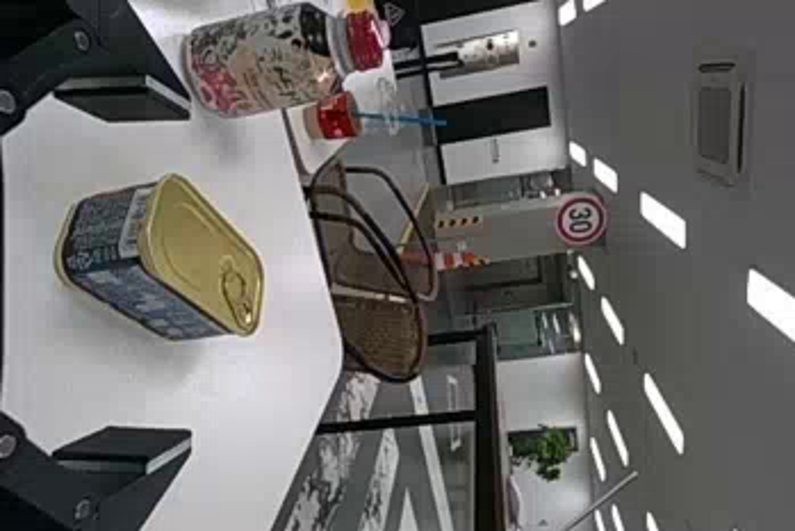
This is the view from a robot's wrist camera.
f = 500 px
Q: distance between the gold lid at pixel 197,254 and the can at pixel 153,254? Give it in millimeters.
32 millimeters.

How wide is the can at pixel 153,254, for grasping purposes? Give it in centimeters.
7.1 centimeters.

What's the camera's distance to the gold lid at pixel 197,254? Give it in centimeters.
24.7 centimeters.

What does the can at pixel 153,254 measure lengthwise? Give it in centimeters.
10.8 centimeters.

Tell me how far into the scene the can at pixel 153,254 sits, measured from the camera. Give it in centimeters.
21.5 centimeters.

